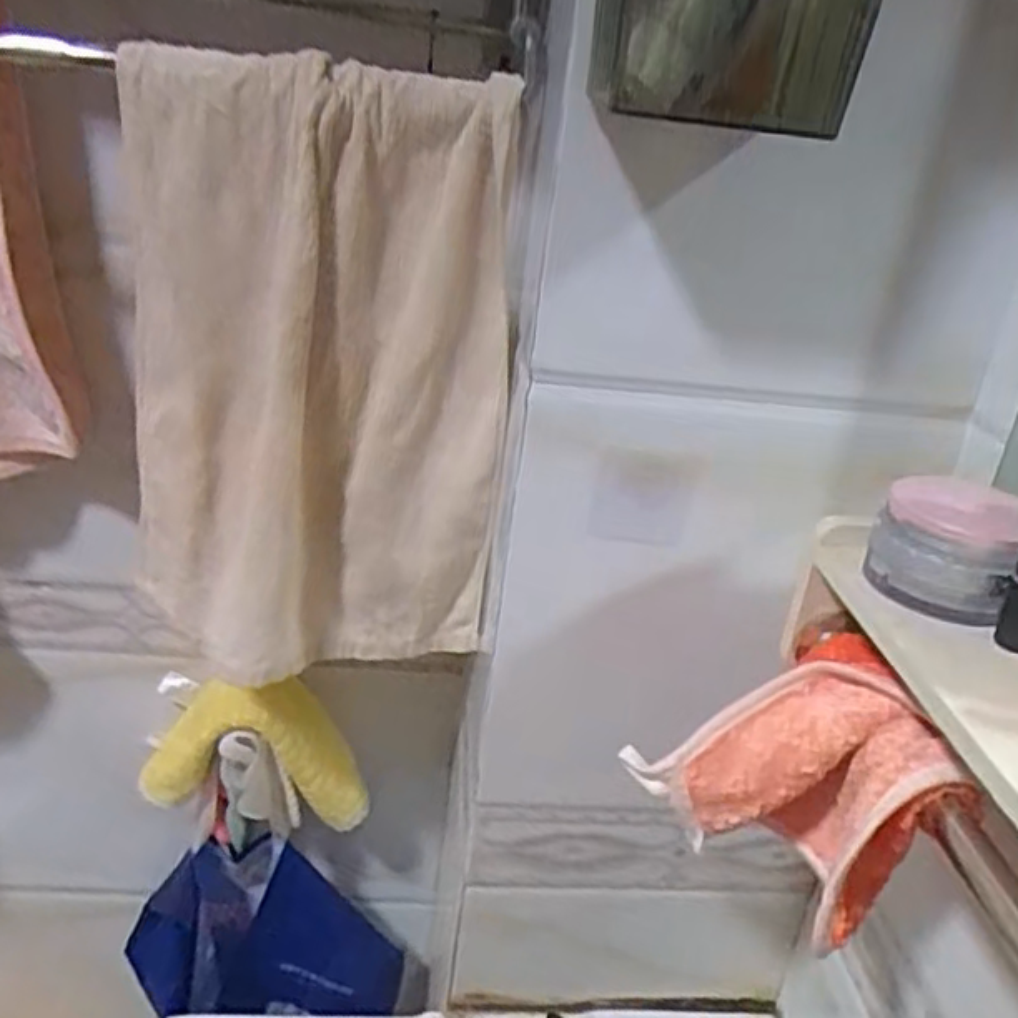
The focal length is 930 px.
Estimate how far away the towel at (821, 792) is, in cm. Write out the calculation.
Edge pixels: (697, 730), (863, 921)
True size ≈ 13.1 cm
Size in pixels = √((863 − 697)² + (921 − 730)²) = 253 px
Distance from the camera = focal length × true size ÷ size in pixels = 930 × 13.1 ÷ 253 = 48.2 cm
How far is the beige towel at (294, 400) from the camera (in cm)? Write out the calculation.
Edge pixels: (307, 49), (278, 681)
True size ≈ 41.1 cm
Size in pixels = √((307 − 278)² + (681 − 49)²) = 633 px
Distance from the camera = focal length × true size ÷ size in pixels = 930 × 41.1 ÷ 633 = 60.4 cm
